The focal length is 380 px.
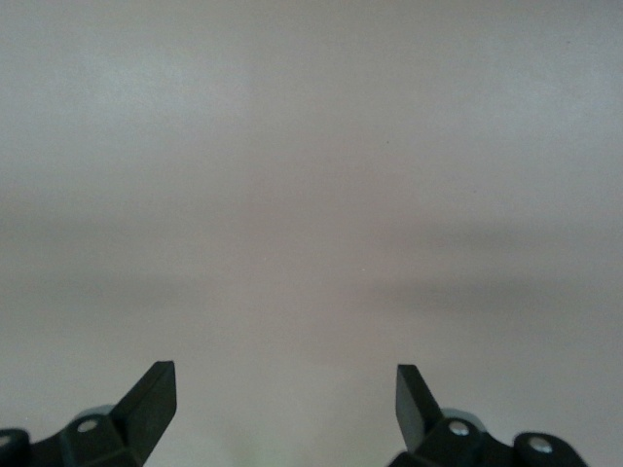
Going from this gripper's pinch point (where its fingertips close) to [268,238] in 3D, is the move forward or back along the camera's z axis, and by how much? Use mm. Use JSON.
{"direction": "forward", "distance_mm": 339}

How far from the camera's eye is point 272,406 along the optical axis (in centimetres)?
57.1

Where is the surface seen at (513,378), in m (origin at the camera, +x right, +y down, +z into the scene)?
(0.291, 0.210, 0.544)

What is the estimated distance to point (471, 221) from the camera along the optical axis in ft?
1.600

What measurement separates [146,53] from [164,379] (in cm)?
43.8

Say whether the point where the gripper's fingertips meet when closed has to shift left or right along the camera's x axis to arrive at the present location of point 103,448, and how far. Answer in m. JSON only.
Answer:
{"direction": "left", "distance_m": 0.044}

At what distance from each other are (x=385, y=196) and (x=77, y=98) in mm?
406

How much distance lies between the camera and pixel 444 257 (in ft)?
1.644

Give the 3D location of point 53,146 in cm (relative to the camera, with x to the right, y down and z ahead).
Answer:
(-33.6, -11.4, 48.1)

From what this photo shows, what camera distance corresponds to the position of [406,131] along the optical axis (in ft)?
1.517

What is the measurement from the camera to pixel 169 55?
44.9cm

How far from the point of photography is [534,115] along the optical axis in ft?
1.485

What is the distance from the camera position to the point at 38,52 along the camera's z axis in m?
0.453

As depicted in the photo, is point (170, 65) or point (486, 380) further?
point (486, 380)

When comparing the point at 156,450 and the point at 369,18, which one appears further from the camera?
the point at 156,450

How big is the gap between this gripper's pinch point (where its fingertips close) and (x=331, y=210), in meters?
0.341

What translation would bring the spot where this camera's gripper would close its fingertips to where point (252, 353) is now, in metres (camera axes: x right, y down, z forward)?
(-0.079, 0.113, 0.385)

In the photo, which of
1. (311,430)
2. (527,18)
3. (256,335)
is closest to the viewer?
(527,18)

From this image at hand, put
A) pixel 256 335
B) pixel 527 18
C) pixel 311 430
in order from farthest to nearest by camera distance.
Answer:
pixel 311 430
pixel 256 335
pixel 527 18

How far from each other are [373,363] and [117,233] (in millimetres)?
402

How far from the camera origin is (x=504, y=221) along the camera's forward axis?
0.486 m

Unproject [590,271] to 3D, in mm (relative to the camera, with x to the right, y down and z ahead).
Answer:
(371, 50, 500)

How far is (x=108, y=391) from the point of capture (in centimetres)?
57.3

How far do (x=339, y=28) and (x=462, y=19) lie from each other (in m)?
0.142

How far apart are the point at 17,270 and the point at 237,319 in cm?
31.8

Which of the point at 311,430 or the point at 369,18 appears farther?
the point at 311,430

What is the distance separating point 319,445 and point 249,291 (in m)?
0.277
